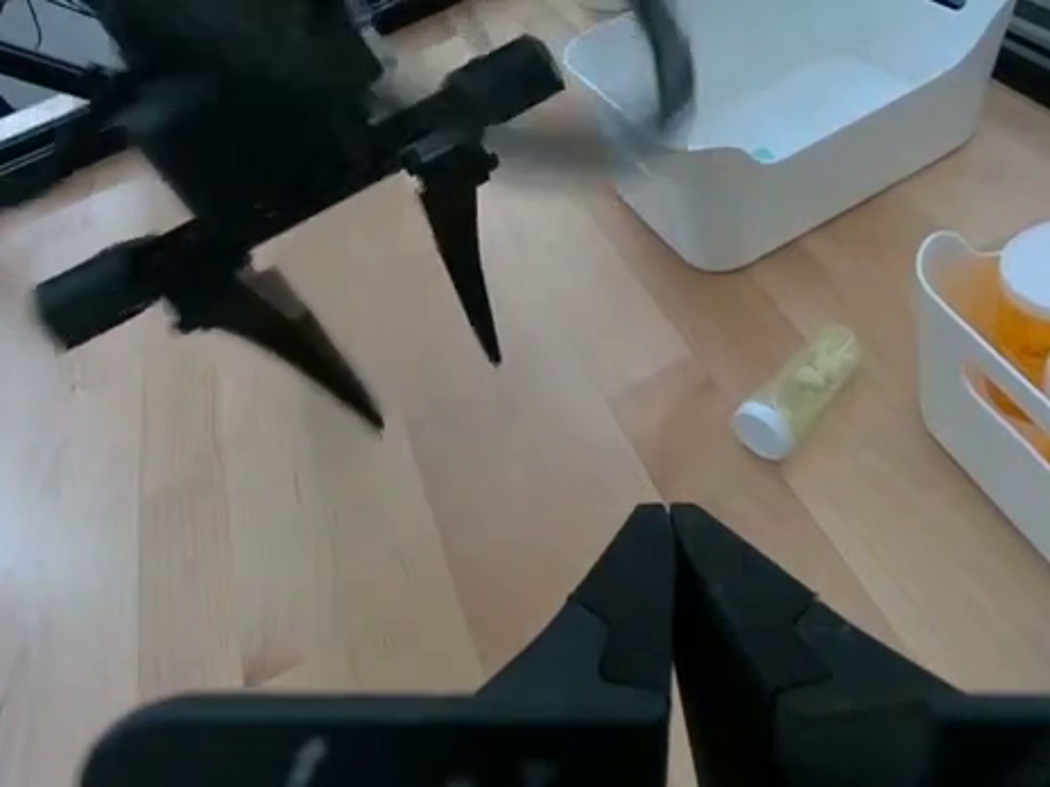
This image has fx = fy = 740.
With 12 o'clock as straight ahead, which is closer to the direction of the bottle at (775, 417) for a viewer at the camera looking where it looks: 9 o'clock or 3 o'clock? -> 3 o'clock
Which side border of the image, right or left, has more space between it and the bottle at (775, 417)? -> left
